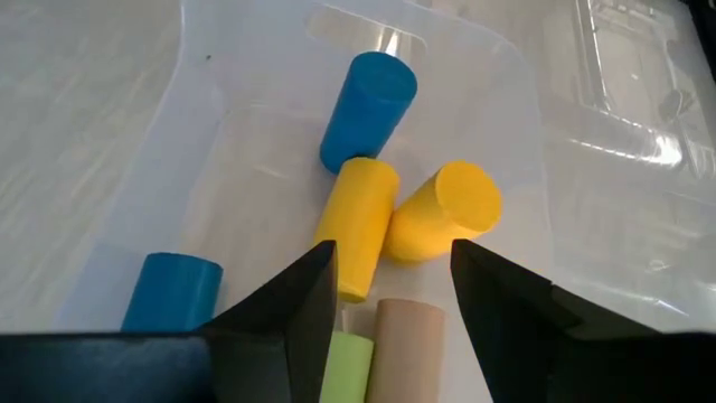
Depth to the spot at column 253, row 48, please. 22.4 centimetres.
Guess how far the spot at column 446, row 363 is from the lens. 17.6 centimetres.
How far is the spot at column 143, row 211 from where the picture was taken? 16.8 centimetres.
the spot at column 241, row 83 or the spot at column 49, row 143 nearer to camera The spot at column 49, row 143.
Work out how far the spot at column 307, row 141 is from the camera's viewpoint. 20.6 centimetres.
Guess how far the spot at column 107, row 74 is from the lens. 19.1 centimetres.
